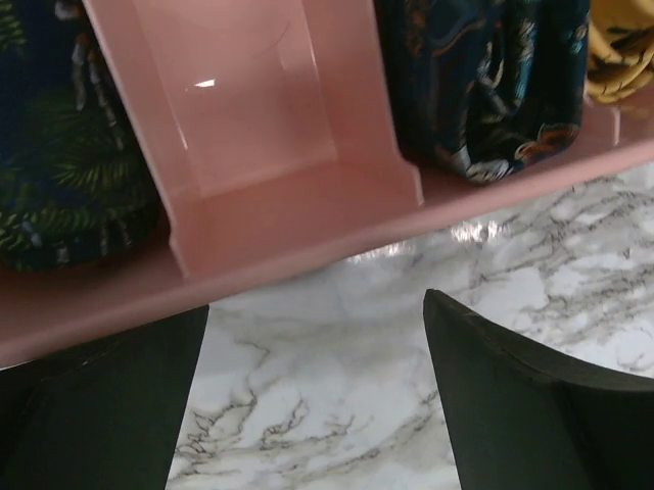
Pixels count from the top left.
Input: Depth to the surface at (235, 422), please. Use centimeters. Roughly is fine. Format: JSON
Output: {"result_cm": 20}
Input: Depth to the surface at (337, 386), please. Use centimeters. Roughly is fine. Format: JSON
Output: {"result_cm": 21}
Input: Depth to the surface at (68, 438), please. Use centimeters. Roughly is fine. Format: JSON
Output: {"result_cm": 7}
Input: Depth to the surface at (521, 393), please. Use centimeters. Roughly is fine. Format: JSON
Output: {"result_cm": 7}
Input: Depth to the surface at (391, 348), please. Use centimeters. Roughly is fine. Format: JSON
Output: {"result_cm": 21}
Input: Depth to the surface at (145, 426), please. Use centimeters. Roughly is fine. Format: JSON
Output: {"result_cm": 10}
